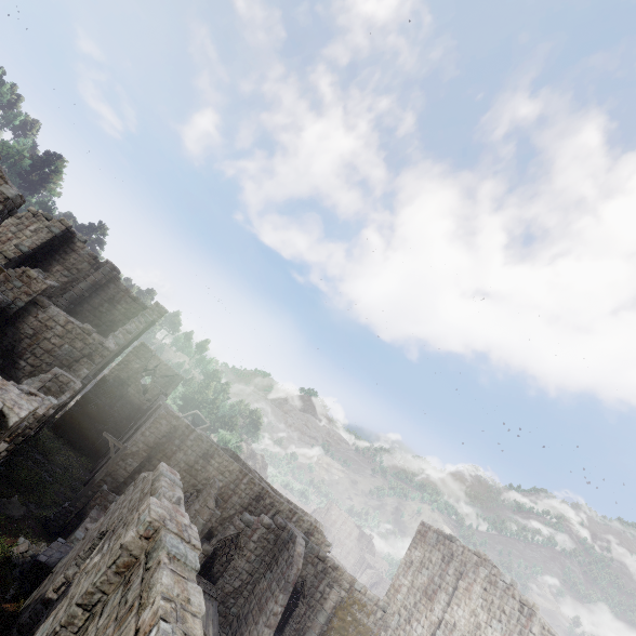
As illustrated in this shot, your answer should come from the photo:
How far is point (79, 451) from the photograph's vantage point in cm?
3135

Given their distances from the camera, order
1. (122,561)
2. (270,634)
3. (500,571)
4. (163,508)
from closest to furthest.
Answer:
(122,561) < (163,508) < (270,634) < (500,571)

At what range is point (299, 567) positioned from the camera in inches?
758

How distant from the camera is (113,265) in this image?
27.9 m

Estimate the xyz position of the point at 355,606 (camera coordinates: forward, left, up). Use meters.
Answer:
(22.68, -2.42, -18.90)

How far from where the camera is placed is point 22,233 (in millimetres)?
25846

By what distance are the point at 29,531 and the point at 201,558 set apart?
856cm

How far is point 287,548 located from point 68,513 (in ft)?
38.6

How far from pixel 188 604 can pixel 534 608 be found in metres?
22.3

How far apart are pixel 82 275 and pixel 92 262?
1.27m

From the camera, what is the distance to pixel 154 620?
420 centimetres

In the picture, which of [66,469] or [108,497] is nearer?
[108,497]

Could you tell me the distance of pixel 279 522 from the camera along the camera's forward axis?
2149cm

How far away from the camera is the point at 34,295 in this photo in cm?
1811

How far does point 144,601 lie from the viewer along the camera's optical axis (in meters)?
4.71

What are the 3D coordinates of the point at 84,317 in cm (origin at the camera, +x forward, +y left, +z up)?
(2720, 1843, 2)

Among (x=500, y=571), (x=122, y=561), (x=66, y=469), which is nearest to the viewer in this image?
(x=122, y=561)

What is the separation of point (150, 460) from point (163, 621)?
69.3ft

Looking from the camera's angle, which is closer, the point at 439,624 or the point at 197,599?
the point at 197,599

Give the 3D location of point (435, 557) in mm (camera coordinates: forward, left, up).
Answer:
(24219, -8174, -16749)

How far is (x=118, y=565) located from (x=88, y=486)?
1476cm

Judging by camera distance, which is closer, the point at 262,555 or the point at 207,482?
the point at 262,555

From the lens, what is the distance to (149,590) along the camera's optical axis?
4.87 m
